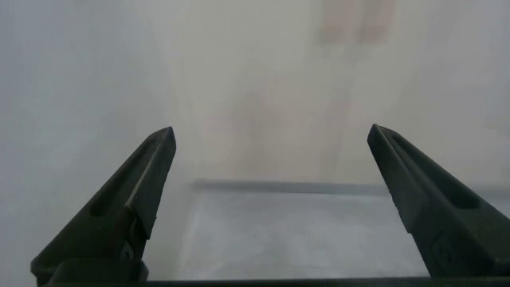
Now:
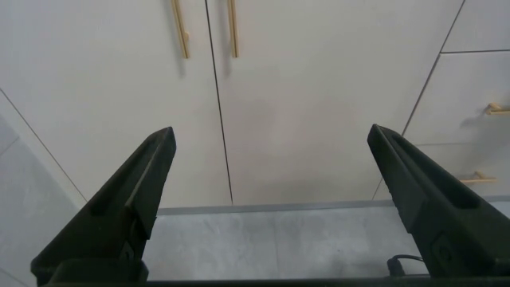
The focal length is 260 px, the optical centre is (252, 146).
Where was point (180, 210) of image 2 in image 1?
[271, 189]
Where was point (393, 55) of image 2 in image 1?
[500, 52]
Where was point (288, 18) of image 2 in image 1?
[419, 21]
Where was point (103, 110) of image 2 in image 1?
[249, 91]
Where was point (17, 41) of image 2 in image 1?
[209, 34]
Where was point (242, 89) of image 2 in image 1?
[366, 78]
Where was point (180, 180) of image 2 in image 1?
[289, 157]
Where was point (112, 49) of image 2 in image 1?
[276, 41]
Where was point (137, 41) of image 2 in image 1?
[297, 36]
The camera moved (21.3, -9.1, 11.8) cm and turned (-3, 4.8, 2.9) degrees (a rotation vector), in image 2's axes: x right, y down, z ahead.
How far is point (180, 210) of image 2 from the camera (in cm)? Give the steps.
Same point in image 1: (271, 189)
Lens distortion: small
Without the rotation = (271, 189) rotated by (3, -4.8, -2.9) degrees = (251, 175)
Disparity in x = 251 − 180 = 71 px
Pixels from centre = 251 − 252 = -1 px
Depth = (focal length × move right − pixels from centre × move ahead) / disparity = (260 × 21.3 − (-1) × 11.8) / 71 = (5538 − (-11.8)) / 71 = 5549.8 / 71 = 78.2 cm
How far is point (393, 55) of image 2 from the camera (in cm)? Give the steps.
Same point in image 1: (500, 52)
Lens distortion: too large to triangulate
Estimated depth ≈ 43.1 cm
